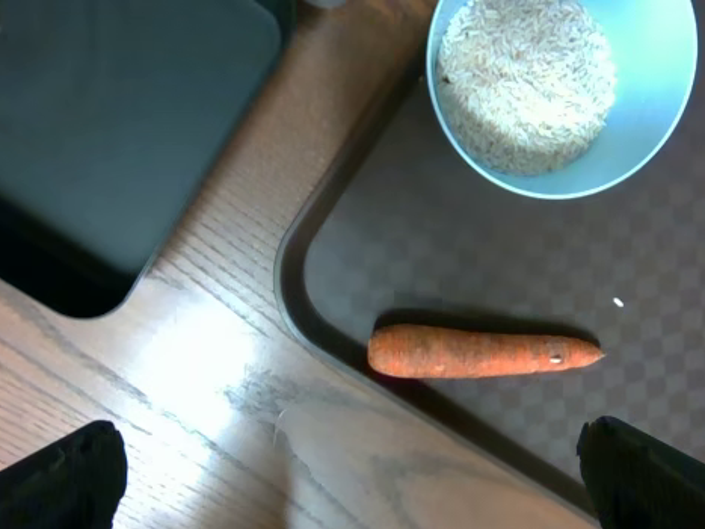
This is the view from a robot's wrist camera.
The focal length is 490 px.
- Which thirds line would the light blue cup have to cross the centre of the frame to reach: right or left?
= left
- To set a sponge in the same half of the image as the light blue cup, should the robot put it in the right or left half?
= right
